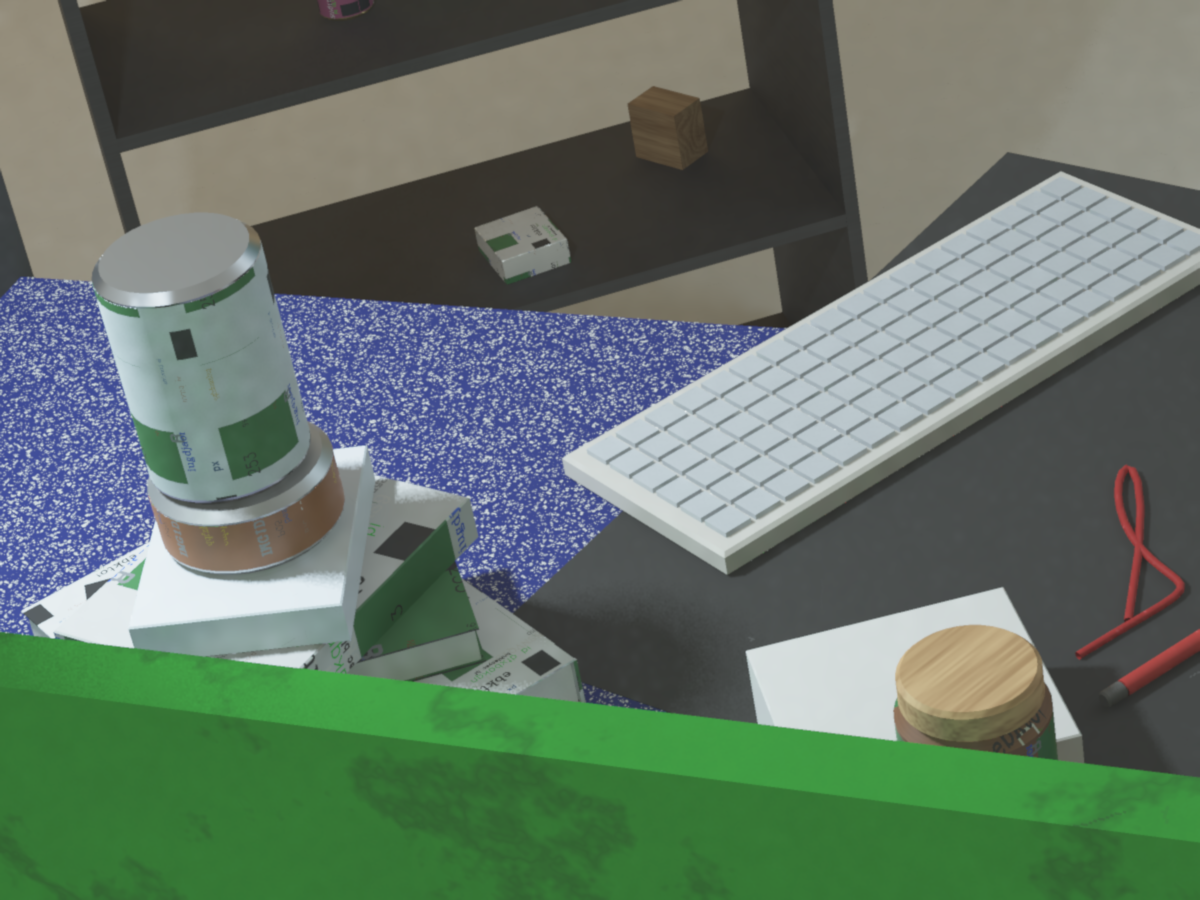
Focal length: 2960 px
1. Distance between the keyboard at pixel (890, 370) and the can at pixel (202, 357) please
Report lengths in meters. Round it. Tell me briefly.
Somewhere around 0.4 metres.
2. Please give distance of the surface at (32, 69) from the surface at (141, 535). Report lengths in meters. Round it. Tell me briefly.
Approximately 2.8 metres.
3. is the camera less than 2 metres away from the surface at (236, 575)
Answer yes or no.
Yes
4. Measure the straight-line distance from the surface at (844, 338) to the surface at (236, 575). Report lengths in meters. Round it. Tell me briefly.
Around 0.4 metres.
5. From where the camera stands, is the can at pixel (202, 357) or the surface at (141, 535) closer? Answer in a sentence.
The can at pixel (202, 357) sits closer.
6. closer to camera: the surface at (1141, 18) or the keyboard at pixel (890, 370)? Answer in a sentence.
That's the keyboard at pixel (890, 370).
